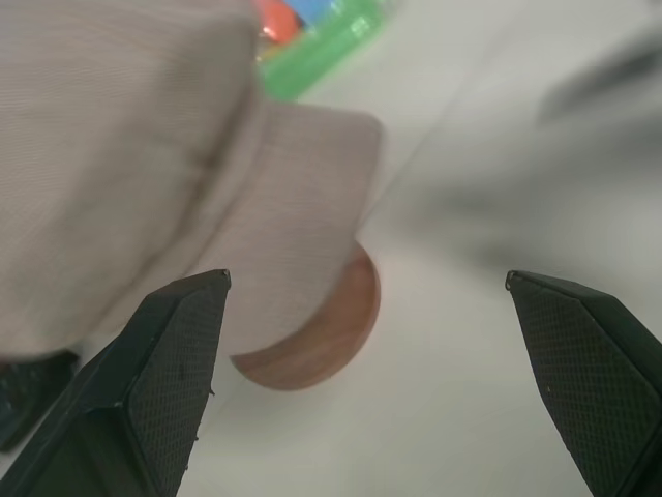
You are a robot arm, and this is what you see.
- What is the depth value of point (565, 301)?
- The distance from the camera to point (565, 301) is 8.0 cm.
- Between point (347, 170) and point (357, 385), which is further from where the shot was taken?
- Between point (357, 385) and point (347, 170), the more distant from the lens is point (357, 385).
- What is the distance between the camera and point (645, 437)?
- The camera's distance to point (645, 437) comes out to 6.0 cm.
